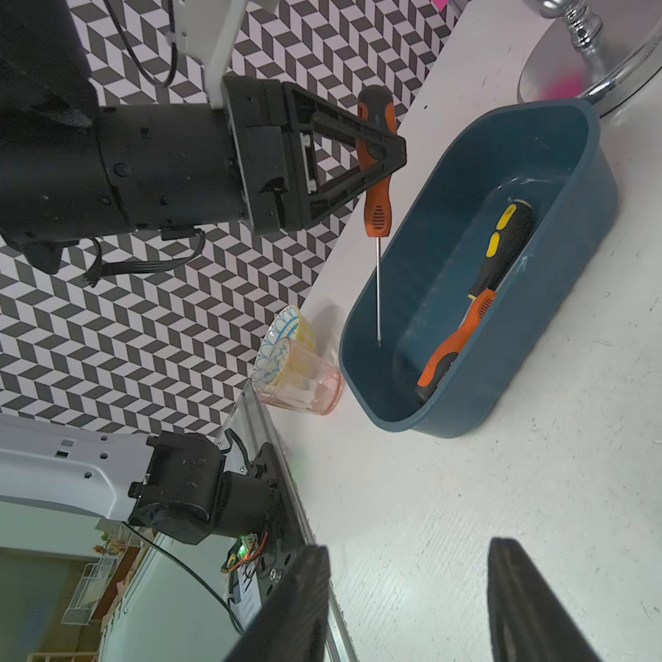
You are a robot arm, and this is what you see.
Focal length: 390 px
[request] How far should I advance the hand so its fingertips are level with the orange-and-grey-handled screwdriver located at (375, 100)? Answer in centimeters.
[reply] About 20.3 cm.
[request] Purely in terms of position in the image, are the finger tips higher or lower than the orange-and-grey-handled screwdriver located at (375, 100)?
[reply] Lower.
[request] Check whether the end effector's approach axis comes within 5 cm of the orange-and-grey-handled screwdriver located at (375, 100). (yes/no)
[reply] No.
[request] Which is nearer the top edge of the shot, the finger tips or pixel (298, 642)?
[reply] The finger tips.
